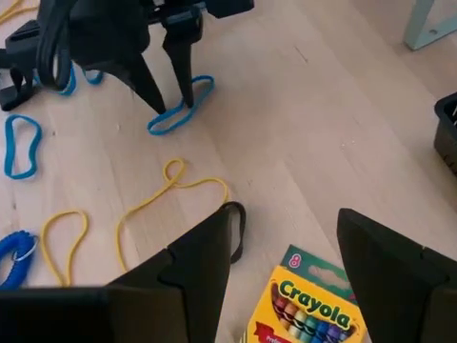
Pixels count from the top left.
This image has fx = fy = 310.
In a straight line, is the blue strip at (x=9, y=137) more than 20 cm from where the gripper's fingertips are?
(A) Yes (B) No
A
In image coordinates, must the blue strip move up or down to reach the yellow-green crayon box at (x=306, y=311)?
(A) up (B) down
B
Does the blue loop clip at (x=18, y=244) need to move down or up in the image so that it reaches the yellow-green crayon box at (x=306, y=311)?
(A) down (B) up
A
In this photo, is the gripper on the left or the right side of the yellow-green crayon box at (x=306, y=311)?
(A) left (B) right
A
To end up at the blue loop clip, should the yellow-green crayon box at (x=306, y=311) be nudged left or right?
(A) left (B) right
A
The yellow-green crayon box at (x=306, y=311) stays put; to reach it, must the blue strip move farther from the camera or closer to it?
(A) farther (B) closer
B
Would the fingertips go beyond being level with the blue loop clip if the gripper moved 20 cm the way it points?
(A) No (B) Yes
B
